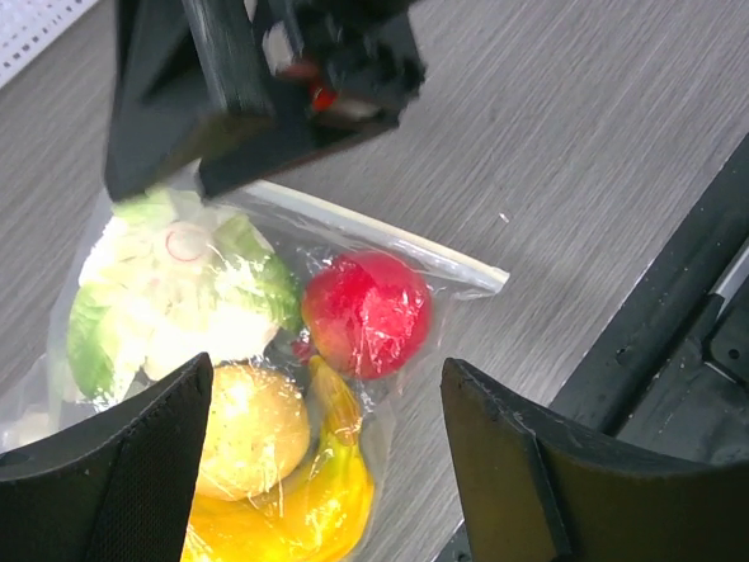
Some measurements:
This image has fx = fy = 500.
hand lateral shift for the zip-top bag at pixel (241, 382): left 1.9 inches
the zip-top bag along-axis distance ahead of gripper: 1.9 inches
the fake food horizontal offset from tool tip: right 0.6 inches
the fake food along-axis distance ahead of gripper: 3.3 inches
